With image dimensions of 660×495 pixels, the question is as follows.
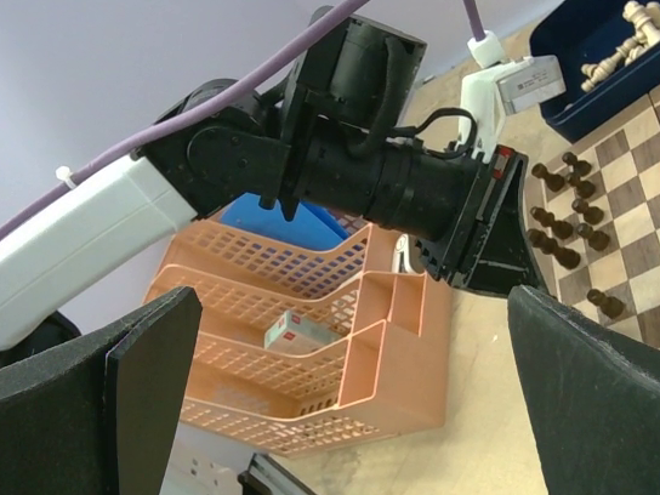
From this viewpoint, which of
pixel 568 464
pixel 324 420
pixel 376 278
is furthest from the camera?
pixel 376 278

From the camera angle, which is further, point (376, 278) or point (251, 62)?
point (251, 62)

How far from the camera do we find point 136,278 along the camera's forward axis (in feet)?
2.613

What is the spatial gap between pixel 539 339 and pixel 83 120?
0.810 metres

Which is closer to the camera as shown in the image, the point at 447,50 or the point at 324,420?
the point at 324,420

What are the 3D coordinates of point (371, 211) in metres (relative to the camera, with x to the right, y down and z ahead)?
(0.027, -0.023, 0.340)

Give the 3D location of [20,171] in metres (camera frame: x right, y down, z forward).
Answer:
(-0.429, -0.105, 0.748)

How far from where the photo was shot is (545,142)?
0.583 metres

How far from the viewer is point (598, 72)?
0.538m

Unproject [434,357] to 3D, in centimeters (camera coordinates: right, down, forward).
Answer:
(11.1, 11.6, 55.2)

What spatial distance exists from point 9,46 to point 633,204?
32.15 inches

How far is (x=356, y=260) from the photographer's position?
29.50 inches

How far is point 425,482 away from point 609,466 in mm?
464

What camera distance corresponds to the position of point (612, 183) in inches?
17.33

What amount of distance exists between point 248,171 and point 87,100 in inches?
23.53

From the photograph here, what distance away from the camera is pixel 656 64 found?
43.1cm

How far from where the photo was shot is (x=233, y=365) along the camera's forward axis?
728 millimetres

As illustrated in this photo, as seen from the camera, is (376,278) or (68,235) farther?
(376,278)

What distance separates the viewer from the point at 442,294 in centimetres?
59.7

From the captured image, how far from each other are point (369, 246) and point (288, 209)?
31.6 centimetres

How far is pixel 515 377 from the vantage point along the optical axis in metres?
0.471

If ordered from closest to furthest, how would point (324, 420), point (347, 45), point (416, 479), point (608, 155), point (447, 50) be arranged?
point (347, 45)
point (608, 155)
point (416, 479)
point (324, 420)
point (447, 50)

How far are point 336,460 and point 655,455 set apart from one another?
2.071ft
